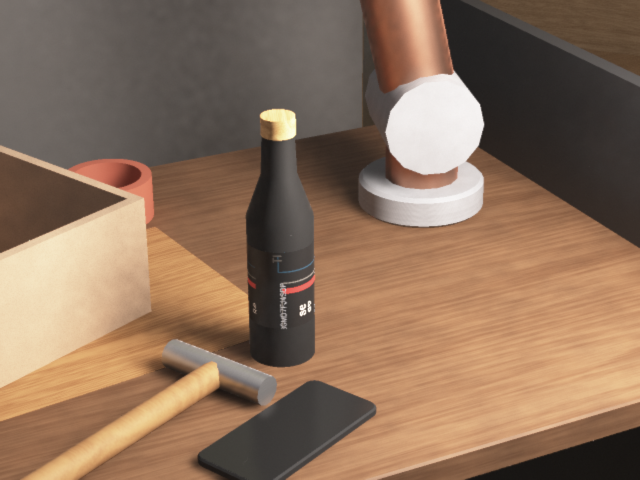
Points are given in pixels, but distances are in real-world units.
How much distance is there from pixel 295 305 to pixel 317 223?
31.2 cm

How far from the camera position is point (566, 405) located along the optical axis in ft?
4.155

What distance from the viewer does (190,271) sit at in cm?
150.3

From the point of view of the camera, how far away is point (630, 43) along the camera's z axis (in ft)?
15.717

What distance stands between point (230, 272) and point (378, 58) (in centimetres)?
27.7

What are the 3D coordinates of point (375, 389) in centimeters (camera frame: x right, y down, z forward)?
(4.9, 13.1, 129.3)

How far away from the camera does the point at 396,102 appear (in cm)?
153.6

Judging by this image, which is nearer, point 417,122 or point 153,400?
point 153,400

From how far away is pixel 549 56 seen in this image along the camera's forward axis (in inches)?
64.00

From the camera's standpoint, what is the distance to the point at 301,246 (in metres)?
1.284

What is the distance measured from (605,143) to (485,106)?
23.9cm

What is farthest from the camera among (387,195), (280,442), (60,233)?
(387,195)

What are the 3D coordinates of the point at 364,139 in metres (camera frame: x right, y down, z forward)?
(0.055, -0.125, 1.830)

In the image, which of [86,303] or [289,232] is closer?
[289,232]

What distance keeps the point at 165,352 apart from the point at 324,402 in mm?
156

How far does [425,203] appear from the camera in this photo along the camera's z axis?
5.174 ft

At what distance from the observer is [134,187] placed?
157.9 centimetres
